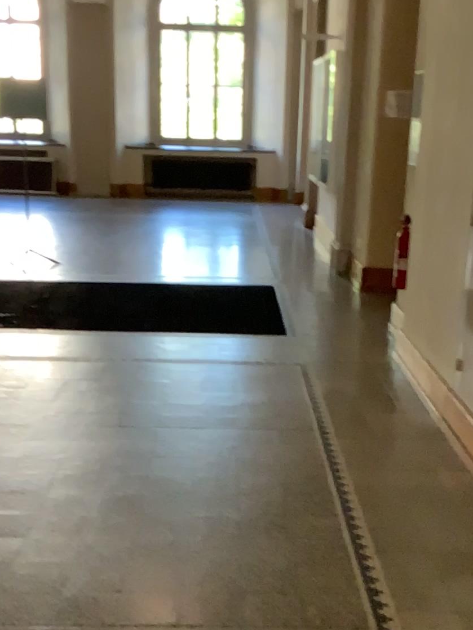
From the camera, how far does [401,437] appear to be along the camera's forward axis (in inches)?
174

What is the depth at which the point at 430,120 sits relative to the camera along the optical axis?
15.5 ft

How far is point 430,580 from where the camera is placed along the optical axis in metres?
3.00

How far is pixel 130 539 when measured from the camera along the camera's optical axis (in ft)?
10.8

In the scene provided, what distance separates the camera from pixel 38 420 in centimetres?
450

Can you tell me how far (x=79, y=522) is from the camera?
3.41 m

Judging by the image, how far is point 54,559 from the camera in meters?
3.10

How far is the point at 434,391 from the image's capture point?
15.3 feet

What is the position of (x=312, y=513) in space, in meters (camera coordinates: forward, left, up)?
(3.54, -0.31, -0.80)

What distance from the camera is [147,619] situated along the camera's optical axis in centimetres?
275
